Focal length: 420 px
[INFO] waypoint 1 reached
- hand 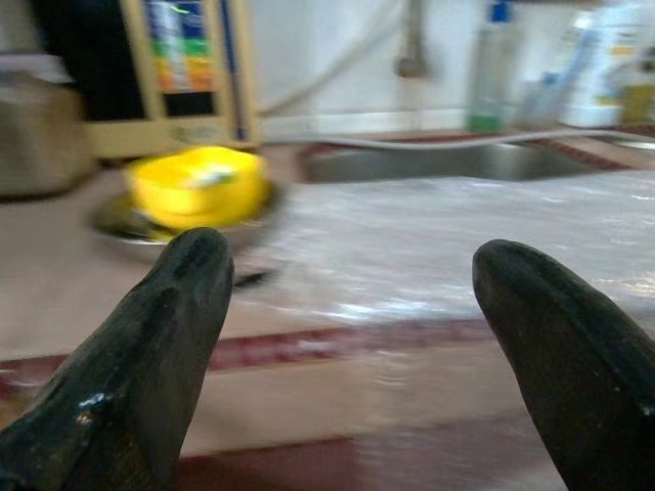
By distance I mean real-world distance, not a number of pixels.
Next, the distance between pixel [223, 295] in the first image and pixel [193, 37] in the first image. 50.4 centimeters
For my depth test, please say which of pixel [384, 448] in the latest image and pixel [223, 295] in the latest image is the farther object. pixel [384, 448] in the latest image
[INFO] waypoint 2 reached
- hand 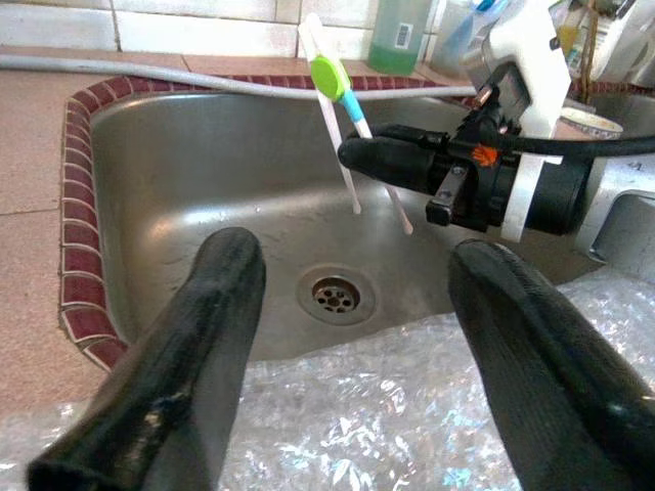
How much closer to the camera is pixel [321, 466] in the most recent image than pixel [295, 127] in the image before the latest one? 61.7 centimeters
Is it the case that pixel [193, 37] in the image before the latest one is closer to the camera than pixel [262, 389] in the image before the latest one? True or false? false
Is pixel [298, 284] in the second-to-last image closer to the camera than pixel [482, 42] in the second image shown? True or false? false
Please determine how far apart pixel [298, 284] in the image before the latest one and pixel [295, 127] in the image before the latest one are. 51.8 centimeters
